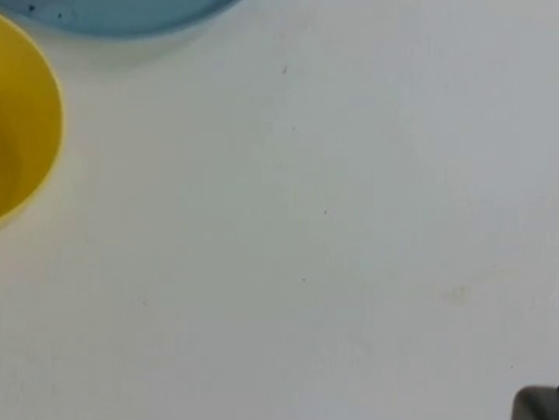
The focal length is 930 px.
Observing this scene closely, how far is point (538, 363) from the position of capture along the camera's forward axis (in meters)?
0.43

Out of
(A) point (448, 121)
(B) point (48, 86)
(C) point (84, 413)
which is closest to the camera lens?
(B) point (48, 86)

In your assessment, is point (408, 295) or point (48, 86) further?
point (408, 295)

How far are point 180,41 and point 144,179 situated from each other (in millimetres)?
65

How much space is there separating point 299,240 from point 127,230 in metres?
0.07

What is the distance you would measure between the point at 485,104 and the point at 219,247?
14.5cm

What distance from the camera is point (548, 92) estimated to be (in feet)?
1.49

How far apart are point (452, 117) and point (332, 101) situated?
5.8 cm

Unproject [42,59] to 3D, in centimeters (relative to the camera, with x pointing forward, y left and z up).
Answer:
(30.6, 7.8, 5.0)

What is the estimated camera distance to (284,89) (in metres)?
0.42

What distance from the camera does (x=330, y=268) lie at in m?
0.41

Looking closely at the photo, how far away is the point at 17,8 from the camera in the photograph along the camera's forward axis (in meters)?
0.39

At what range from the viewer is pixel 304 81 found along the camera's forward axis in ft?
1.39

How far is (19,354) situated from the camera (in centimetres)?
37.1

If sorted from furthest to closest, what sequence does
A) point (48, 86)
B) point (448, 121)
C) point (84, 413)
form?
point (448, 121) → point (84, 413) → point (48, 86)

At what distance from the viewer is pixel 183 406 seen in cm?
38.3

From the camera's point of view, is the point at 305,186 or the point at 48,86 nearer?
the point at 48,86

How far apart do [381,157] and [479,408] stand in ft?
0.39

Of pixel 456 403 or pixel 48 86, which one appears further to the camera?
pixel 456 403

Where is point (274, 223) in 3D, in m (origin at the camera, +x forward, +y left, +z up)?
(0.408, 0.002, -0.006)

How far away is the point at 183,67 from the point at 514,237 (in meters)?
0.17

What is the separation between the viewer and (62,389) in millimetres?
373

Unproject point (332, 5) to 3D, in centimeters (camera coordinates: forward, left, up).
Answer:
(43.4, -2.4, 9.4)
